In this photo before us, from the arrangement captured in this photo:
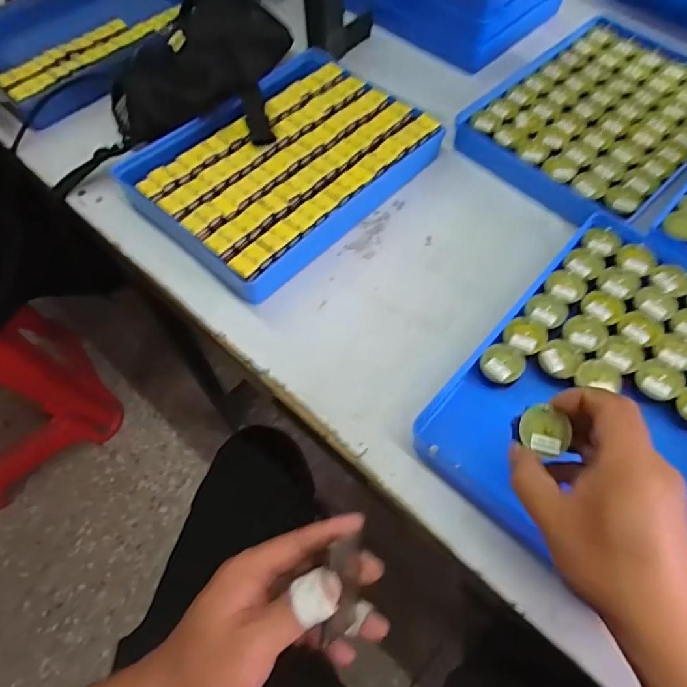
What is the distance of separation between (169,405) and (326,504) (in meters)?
0.50

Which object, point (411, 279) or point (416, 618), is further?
point (416, 618)

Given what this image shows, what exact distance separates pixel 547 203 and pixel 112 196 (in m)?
0.49

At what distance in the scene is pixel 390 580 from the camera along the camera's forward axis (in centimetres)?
106.7

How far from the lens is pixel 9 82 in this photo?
0.62 m

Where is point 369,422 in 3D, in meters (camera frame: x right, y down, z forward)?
(0.023, 0.069, 0.433)

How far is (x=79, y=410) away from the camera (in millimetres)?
1130

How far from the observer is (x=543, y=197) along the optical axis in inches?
21.52

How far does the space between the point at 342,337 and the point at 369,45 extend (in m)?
0.47

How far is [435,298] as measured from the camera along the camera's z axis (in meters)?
0.50

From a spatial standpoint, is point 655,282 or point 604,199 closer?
point 655,282

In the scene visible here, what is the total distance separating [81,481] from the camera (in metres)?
1.16

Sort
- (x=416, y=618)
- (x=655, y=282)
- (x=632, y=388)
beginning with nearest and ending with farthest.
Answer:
(x=632, y=388)
(x=655, y=282)
(x=416, y=618)

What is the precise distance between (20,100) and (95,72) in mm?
97

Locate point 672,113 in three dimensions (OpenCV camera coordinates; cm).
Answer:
(39.3, -27.4, 58.7)

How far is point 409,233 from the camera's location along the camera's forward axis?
0.54 meters

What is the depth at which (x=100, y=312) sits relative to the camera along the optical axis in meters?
1.27

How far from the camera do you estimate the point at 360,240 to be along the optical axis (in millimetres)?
538

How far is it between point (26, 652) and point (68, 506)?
29.3cm

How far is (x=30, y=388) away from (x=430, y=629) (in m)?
0.97

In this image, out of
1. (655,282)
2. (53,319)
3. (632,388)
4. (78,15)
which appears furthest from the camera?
(53,319)

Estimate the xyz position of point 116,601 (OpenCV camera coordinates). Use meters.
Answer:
(-0.485, 0.552, 1.053)

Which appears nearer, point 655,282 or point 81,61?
point 655,282
